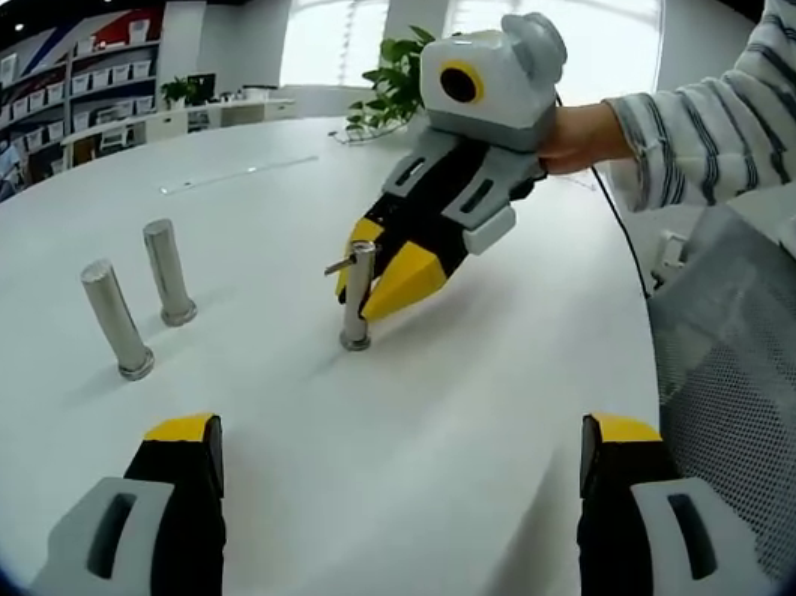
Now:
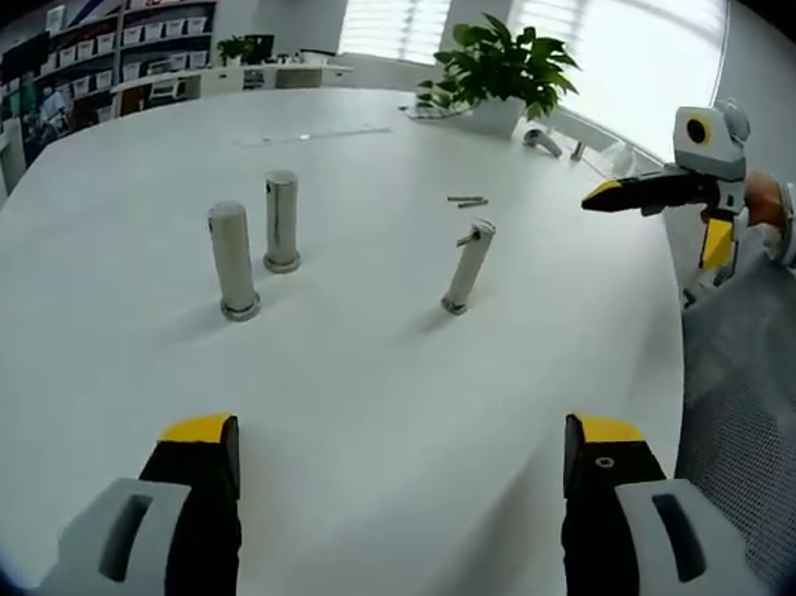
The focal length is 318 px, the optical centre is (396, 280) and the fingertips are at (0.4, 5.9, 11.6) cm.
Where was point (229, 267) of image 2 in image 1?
[114, 331]
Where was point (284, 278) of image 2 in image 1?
[181, 330]
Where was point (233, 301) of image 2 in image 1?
[125, 361]
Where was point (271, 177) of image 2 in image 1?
[147, 229]
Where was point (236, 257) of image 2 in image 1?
[118, 320]
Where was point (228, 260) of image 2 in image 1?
[113, 324]
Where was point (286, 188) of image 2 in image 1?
[160, 238]
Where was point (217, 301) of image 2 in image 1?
[115, 360]
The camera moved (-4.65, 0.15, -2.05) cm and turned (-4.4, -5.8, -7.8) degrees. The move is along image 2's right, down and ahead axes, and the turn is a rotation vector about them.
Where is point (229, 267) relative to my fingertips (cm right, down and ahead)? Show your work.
In image 1: (114, 331)
Lens distortion: too large to triangulate
Depth ≈ 14.6 cm
Right of the camera ≈ -8.5 cm
Down from the camera ≈ -0.6 cm
From the fingertips = (right, down, depth) - fingertips = (-8.5, -0.6, 14.6) - (0.4, 5.9, 11.6) = (-8.9, -6.5, 3.0) cm
Would closing now pinch that exact spot? no
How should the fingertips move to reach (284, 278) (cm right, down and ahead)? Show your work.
In image 1: (181, 330)
Lens distortion: too large to triangulate
Depth ≈ 20.0 cm
Right of the camera ≈ -7.3 cm
Down from the camera ≈ -0.1 cm
From the fingertips = (right, down, depth) - fingertips = (-7.3, -0.1, 20.0) - (0.4, 5.9, 11.6) = (-7.7, -6.0, 8.4) cm
Would closing now pinch that exact spot? no
